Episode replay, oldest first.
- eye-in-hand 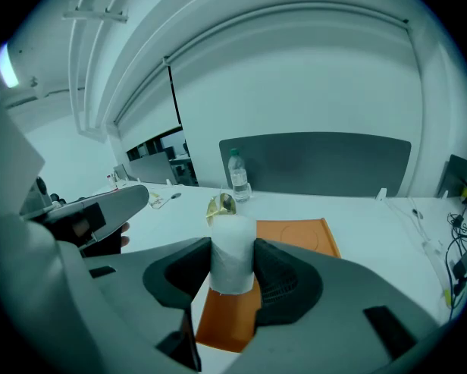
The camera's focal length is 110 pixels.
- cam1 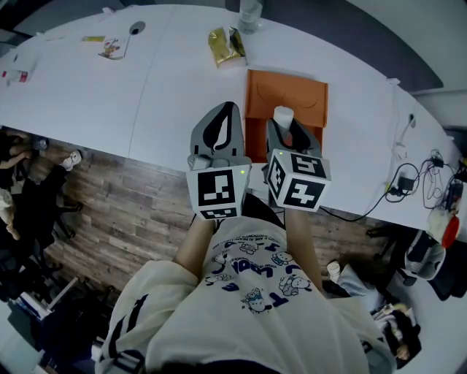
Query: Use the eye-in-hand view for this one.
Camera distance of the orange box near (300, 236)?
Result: Along the camera's viewing axis, the orange box near (300, 236) is 23.1 cm out.
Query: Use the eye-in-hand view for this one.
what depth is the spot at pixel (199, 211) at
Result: The spot at pixel (199, 211) sits 49.7 cm from the camera.
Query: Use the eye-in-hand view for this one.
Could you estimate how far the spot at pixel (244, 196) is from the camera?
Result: The camera is separated from the spot at pixel (244, 196) by 48.6 cm.
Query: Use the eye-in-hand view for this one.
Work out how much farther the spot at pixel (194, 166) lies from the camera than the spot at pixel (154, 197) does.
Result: Subtracting the depth of the spot at pixel (154, 197) from that of the spot at pixel (194, 166) gives 32.4 cm.
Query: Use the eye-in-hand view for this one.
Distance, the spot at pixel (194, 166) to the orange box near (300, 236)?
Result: The direct distance between the spot at pixel (194, 166) and the orange box near (300, 236) works out to 99.1 cm.
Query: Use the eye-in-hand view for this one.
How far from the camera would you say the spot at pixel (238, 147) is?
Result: The camera sees the spot at pixel (238, 147) at a depth of 45.4 cm.
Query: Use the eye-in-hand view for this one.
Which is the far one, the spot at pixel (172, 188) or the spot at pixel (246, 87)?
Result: Of the two, the spot at pixel (172, 188) and the spot at pixel (246, 87), the farther is the spot at pixel (172, 188).
